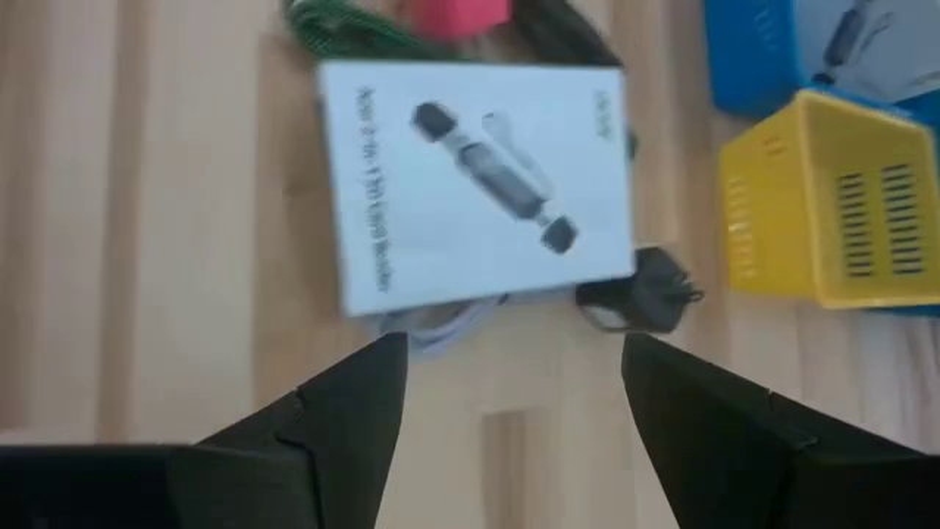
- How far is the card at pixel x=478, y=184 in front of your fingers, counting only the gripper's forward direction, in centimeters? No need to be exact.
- roughly 8 centimeters
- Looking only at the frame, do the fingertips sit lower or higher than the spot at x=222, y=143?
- lower
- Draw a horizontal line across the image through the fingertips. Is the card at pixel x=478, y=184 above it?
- yes
